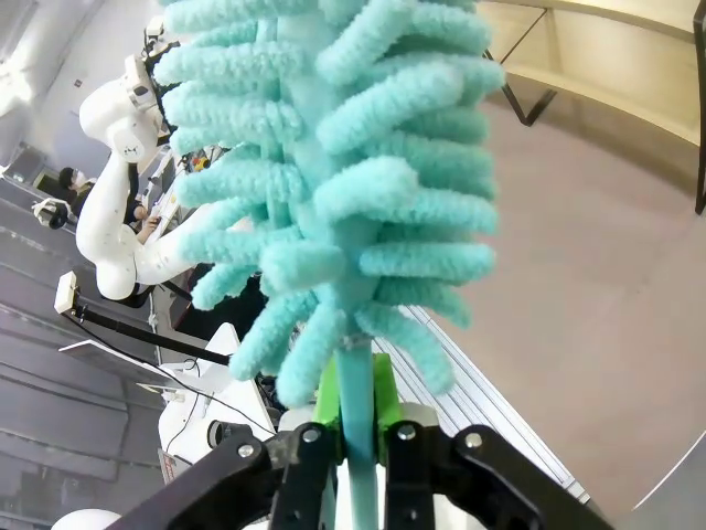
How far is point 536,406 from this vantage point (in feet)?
1.77

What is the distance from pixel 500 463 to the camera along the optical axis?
0.09 metres

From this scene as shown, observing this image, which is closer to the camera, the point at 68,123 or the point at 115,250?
the point at 115,250

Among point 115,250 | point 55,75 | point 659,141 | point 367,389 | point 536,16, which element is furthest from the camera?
point 55,75

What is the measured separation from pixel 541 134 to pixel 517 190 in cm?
13.7

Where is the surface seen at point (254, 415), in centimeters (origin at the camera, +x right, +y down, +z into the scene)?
(-26.9, 38.9, 102.8)

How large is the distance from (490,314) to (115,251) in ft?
2.89

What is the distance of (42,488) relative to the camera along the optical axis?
6.096 feet

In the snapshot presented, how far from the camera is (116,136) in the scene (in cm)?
64.5

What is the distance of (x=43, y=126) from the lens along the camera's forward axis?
4389 millimetres

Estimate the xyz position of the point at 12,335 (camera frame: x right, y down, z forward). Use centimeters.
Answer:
(-291.9, 52.1, 249.1)

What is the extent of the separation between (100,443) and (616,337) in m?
3.38

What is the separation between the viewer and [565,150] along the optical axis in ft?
2.14

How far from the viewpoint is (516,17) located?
24.99 inches

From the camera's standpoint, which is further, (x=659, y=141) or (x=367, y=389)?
(x=659, y=141)

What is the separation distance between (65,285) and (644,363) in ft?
2.79

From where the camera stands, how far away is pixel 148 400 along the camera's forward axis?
3.22 m

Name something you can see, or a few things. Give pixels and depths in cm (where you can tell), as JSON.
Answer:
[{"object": "shelves", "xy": [618, 65], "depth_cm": 45.0}, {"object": "teal fluffy duster", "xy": [343, 167]}]
